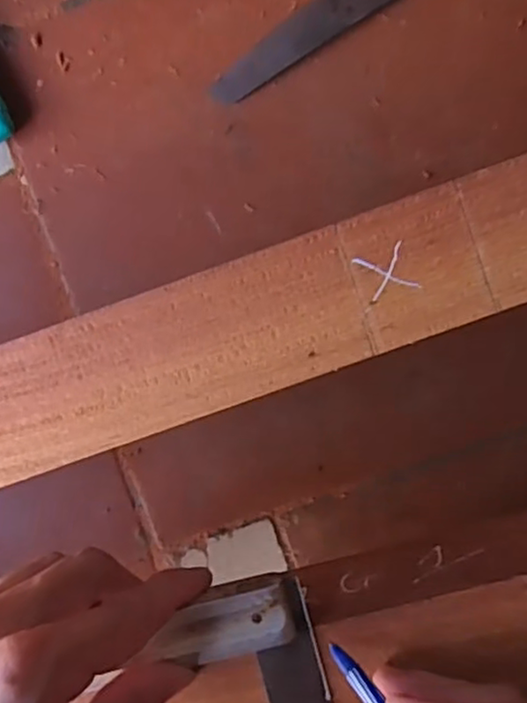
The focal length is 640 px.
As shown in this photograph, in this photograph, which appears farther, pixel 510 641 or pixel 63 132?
pixel 63 132

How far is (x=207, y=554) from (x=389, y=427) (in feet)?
0.419

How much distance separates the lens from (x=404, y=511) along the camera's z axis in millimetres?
369

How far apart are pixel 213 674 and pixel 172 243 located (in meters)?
0.214

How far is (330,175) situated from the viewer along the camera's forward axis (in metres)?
0.345

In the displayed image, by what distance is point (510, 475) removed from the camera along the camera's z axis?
362mm

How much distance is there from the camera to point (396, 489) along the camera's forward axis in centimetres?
36.8

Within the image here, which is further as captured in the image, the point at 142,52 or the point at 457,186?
the point at 142,52

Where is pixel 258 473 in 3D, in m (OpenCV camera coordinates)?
(-0.003, 0.069, 0.370)

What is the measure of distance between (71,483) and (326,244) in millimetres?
213

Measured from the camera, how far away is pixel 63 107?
344 millimetres

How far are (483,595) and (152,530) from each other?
189 millimetres

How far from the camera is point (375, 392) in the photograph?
0.360 meters

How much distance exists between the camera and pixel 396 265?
0.248m

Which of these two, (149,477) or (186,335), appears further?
(149,477)

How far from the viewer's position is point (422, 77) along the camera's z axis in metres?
0.338

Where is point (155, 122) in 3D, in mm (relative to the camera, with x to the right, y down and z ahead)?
(-60, -127, 346)

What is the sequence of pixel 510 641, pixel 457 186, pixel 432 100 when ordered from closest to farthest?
1. pixel 457 186
2. pixel 510 641
3. pixel 432 100

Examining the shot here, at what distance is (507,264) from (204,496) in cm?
21.5

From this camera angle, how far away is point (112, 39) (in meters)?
0.340

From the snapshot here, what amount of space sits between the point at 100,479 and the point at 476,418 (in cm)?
21.5

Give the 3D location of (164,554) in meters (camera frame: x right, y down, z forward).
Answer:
(-0.058, 0.117, 0.375)

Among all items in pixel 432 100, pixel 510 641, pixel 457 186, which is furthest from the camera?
pixel 432 100
